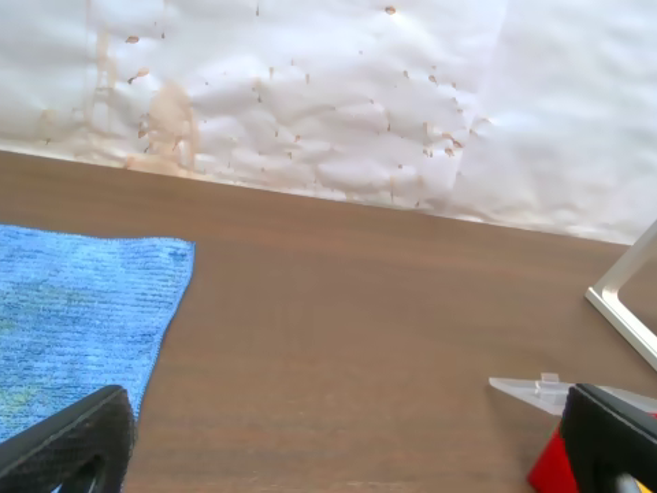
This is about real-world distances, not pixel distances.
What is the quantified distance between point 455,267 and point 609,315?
6.92 inches

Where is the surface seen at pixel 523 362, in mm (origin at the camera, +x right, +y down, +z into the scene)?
(178, 106, 400)

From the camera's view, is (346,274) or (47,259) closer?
(47,259)

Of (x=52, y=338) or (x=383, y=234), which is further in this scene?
(x=383, y=234)

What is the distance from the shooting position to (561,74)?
0.587 metres

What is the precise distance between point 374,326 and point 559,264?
33.5cm

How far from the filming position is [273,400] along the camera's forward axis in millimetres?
310

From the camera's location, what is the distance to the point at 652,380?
413mm

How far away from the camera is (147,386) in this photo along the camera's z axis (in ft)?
0.981

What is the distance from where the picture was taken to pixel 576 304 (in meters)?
0.508

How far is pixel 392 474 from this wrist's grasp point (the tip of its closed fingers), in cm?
21.5

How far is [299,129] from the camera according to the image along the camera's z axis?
23.03 inches

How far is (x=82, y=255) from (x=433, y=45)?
1.519 ft

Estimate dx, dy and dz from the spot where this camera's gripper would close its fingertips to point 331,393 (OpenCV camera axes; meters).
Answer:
(0.001, 0.072, 0.228)

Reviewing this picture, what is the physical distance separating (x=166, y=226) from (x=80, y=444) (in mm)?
421

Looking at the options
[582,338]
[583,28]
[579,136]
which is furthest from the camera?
[579,136]

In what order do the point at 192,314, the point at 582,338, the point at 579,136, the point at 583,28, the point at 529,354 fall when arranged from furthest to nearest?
the point at 579,136 → the point at 583,28 → the point at 582,338 → the point at 529,354 → the point at 192,314

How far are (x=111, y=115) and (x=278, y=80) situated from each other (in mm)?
212

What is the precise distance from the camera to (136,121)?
56.0cm

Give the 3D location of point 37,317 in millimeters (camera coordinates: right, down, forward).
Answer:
(-215, 52, 330)

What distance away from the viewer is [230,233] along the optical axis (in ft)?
1.627

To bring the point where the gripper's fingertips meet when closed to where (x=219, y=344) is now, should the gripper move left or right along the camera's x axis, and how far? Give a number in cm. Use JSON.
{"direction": "left", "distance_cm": 8.6}

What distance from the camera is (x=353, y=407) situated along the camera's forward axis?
318mm

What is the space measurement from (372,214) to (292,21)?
262 millimetres

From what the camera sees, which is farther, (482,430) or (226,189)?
(226,189)

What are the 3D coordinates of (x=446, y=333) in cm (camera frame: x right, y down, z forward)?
(11.2, 8.2, 41.5)

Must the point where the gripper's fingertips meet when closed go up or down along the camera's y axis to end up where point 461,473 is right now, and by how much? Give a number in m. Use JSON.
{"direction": "down", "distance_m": 0.112}
